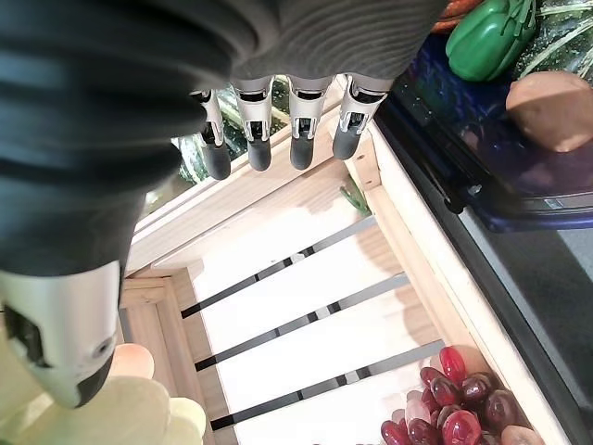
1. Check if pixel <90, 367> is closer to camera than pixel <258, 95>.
Yes
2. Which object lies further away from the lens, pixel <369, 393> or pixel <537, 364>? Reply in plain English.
That would be pixel <369, 393>.
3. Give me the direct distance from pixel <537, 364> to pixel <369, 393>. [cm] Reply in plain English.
My estimate is 17.5cm.
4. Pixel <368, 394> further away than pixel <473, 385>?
Yes
